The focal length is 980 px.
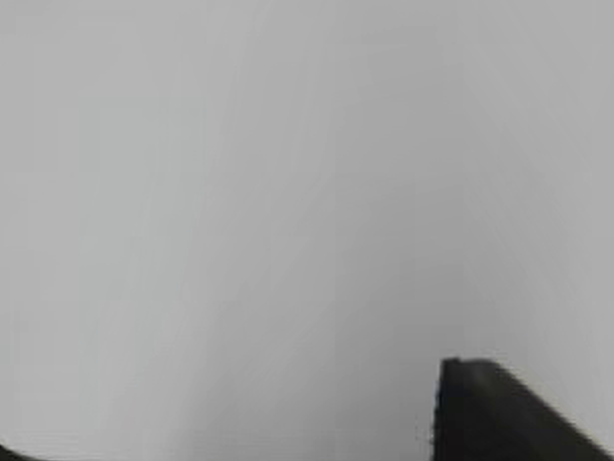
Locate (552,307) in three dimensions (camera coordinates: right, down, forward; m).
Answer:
(0.089, 0.028, 0.370)

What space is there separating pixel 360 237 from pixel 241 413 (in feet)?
0.266

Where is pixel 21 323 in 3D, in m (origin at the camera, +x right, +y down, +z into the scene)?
(-0.105, 0.034, 0.354)

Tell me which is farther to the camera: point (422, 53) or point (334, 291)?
point (422, 53)

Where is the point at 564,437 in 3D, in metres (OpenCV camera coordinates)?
(0.025, 0.020, 0.100)

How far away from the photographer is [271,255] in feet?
1.217

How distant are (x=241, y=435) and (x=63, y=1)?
0.651ft

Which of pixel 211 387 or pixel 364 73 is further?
pixel 364 73

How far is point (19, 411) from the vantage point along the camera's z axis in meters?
0.341

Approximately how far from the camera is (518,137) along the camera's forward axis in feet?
1.303

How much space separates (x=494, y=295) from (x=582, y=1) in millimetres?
138

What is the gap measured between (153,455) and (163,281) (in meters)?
0.065

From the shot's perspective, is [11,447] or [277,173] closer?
[11,447]

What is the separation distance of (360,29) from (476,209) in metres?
0.091

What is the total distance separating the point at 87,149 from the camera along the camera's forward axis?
38.3cm

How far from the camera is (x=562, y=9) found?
422mm

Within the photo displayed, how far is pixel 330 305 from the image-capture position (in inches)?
14.36

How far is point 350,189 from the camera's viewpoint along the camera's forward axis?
1.259ft

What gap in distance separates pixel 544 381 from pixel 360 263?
7.7 centimetres

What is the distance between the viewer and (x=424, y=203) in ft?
1.258

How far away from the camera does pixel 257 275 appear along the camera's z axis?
0.367m
